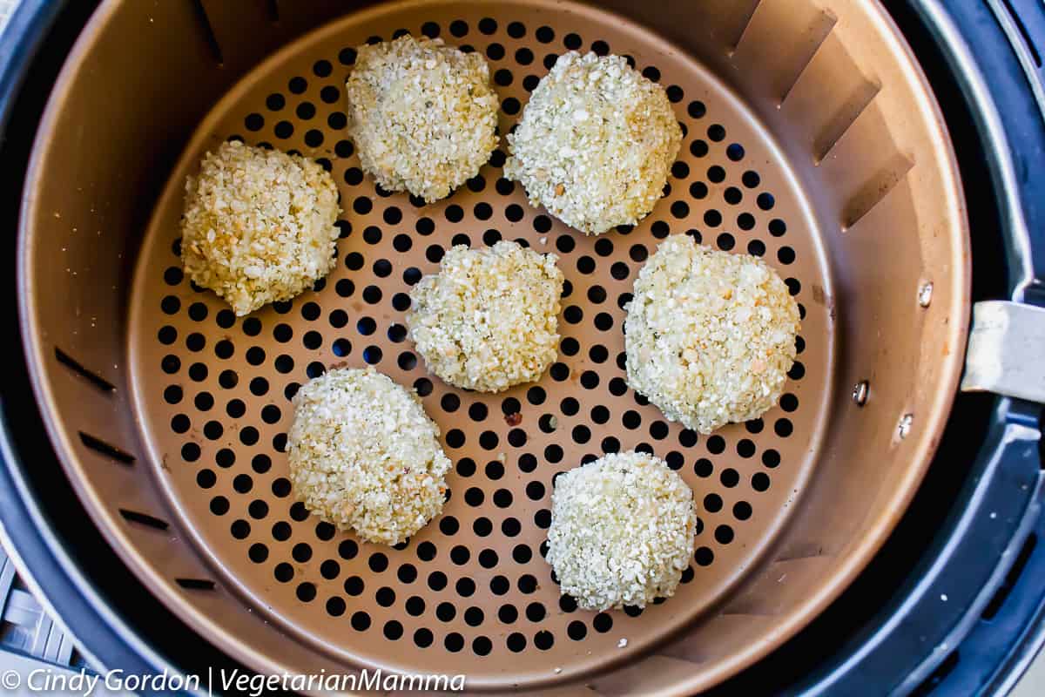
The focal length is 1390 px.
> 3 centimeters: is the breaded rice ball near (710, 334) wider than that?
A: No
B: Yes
B: Yes
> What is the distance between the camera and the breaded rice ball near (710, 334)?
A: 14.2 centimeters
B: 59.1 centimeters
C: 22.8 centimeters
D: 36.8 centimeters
D: 36.8 centimeters
